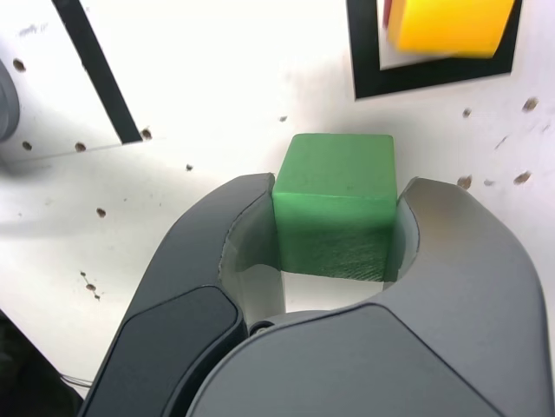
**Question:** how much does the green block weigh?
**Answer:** I can't tell its weight from a photo.

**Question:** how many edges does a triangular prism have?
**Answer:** Nine edges

**Question:** which is deeper the spot at pixel [530, 202] or the spot at pixel [21, 238]
**Answer:** The spot at pixel [21, 238].

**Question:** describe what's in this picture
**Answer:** A grey gripper has a green block between its fingers above a spotted white surface, with a yellow block and black tape-like lines nearby.

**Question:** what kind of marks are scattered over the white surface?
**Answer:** Small dark brown spots

**Question:** Tell me if the spot at pixel [534, 45] is farther away than the spot at pixel [425, 14]. True or false?
**Answer:** True.

**Question:** Tell me the distance between the camera and the matte green cube at [335, 208]. I need it in centimeters.
**Answer:** 10.3cm.

